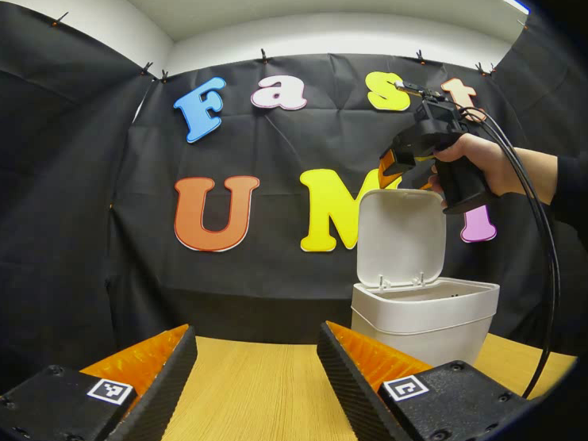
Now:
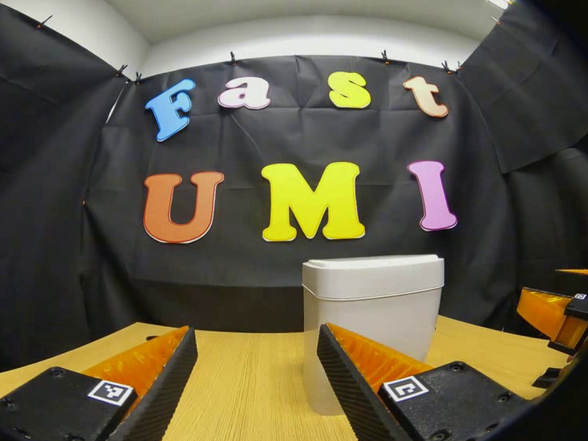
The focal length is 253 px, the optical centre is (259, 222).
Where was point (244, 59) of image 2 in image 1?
[275, 57]
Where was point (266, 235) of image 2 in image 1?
[304, 245]
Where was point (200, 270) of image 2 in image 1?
[235, 280]
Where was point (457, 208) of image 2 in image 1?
[496, 219]
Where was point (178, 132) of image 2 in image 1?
[209, 133]
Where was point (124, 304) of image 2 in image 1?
[154, 314]
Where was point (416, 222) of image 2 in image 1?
[457, 233]
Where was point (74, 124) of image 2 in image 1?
[99, 125]
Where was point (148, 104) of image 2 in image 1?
[177, 103]
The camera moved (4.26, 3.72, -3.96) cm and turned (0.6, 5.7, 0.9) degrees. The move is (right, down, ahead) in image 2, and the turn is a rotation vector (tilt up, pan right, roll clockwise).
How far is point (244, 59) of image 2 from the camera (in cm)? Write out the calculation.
Same point in image 1: (275, 57)
Lens distortion: too large to triangulate
Depth ~ 94.5 cm
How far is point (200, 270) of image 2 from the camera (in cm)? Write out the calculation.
Same point in image 1: (235, 280)
Lens distortion: too large to triangulate
Depth ~ 78.7 cm
